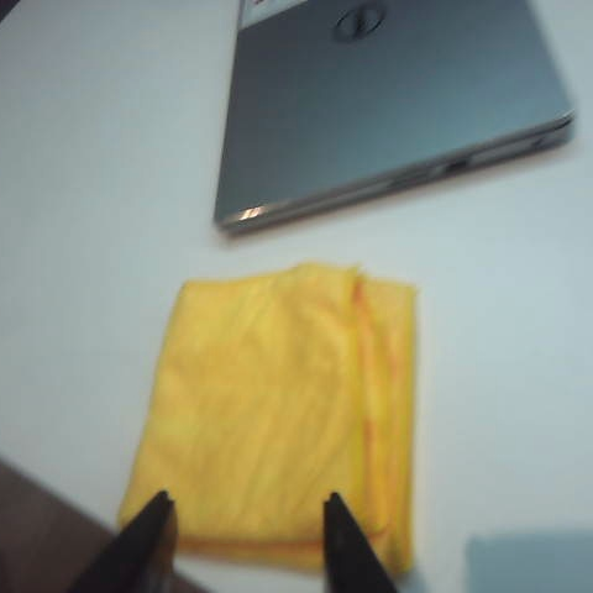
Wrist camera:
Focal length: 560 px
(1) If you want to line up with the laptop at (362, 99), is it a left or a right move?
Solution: right
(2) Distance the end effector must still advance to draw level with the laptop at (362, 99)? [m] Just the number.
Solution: 0.330
